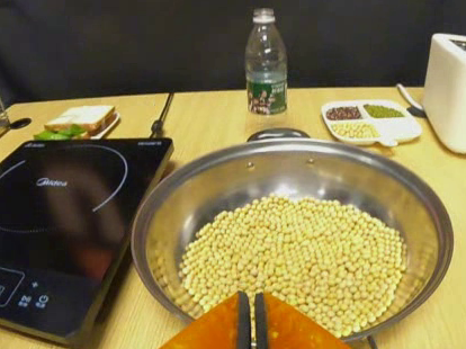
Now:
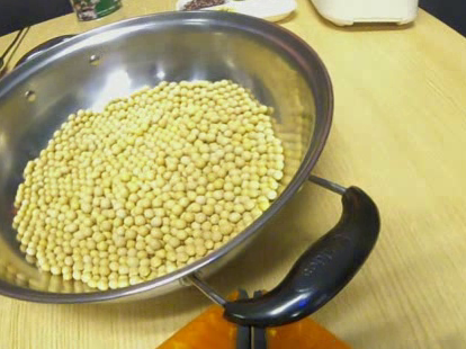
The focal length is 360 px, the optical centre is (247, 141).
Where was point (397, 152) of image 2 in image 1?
out of view
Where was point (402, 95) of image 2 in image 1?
out of view
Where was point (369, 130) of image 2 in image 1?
out of view
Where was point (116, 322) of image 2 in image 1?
out of view
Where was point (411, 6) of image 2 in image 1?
out of view
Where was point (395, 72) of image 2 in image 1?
out of view
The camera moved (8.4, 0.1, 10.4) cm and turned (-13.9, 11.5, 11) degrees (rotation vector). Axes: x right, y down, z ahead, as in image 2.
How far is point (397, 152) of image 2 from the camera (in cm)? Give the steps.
Same point in image 1: out of view, so can't triangulate
Estimated depth ≈ 23.3 cm
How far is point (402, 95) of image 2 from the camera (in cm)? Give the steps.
Same point in image 1: out of view, so can't triangulate
Estimated depth ≈ 28.3 cm
